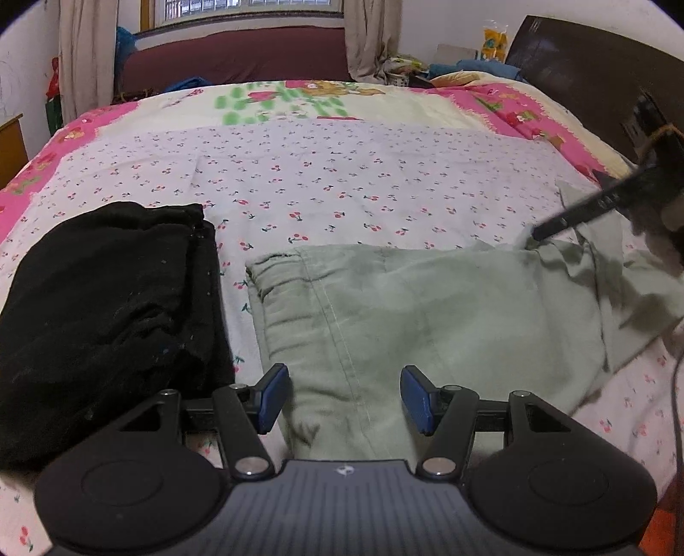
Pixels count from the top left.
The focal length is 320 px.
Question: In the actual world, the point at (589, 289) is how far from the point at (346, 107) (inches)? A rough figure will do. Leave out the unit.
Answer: 27

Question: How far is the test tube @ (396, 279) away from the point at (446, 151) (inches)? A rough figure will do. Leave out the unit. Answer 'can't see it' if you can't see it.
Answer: can't see it

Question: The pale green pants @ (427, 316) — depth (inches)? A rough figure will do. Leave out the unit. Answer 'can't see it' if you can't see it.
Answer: 8

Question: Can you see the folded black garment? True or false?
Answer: true

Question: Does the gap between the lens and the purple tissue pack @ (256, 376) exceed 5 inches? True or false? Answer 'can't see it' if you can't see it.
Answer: can't see it

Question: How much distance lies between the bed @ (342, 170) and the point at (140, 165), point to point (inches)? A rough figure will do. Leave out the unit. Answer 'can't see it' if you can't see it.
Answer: 12

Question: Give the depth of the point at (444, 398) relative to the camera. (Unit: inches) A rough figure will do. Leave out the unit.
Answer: 4

